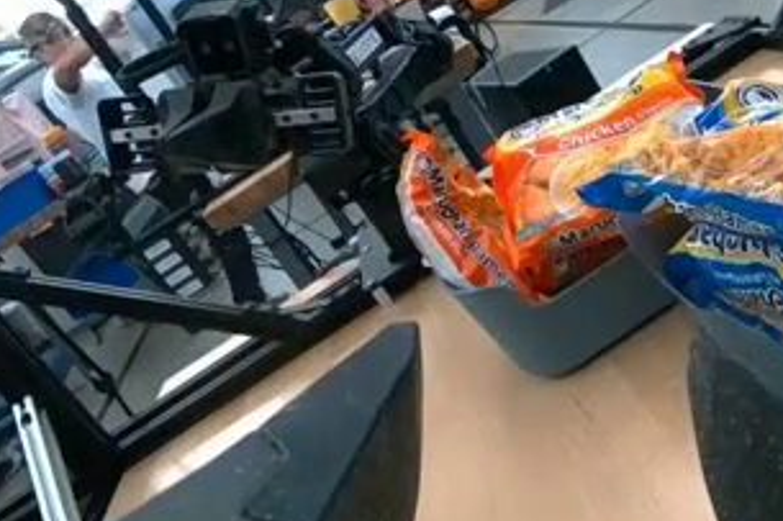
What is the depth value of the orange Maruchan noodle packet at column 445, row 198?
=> 492 mm
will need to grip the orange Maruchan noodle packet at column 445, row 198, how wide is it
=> 54 mm
